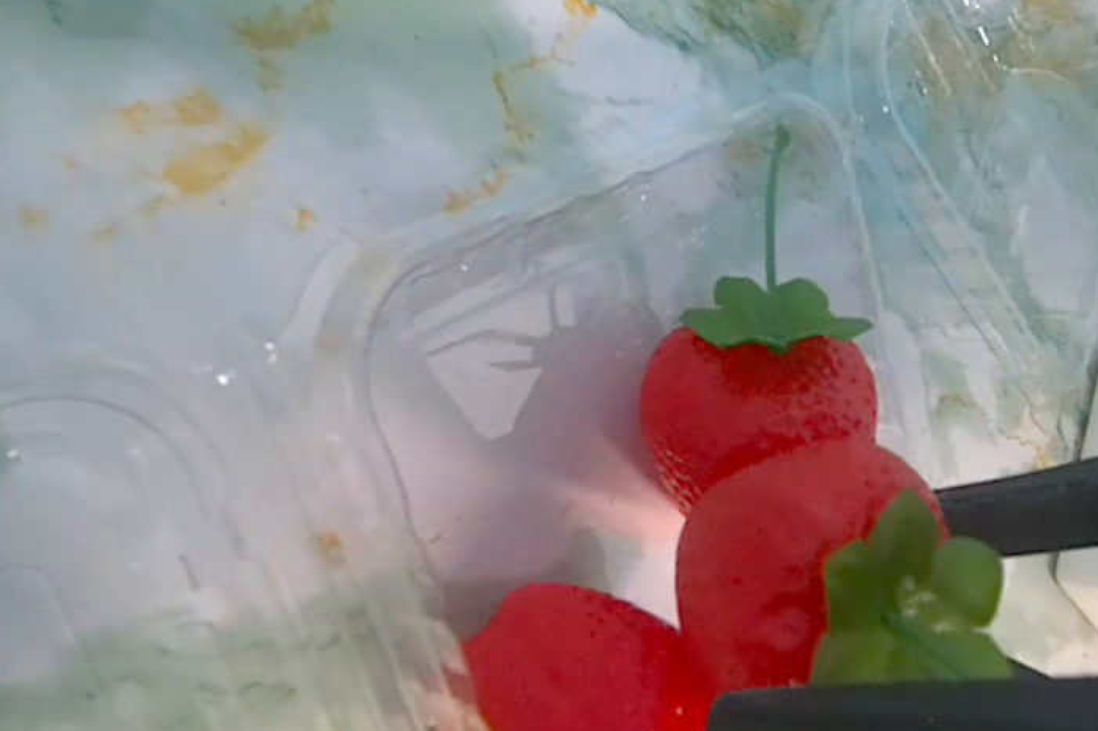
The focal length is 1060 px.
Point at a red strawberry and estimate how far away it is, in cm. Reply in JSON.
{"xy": [799, 504], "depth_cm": 13.7}
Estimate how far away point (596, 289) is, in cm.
17.8
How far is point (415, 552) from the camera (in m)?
0.15
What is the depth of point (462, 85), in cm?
15.9
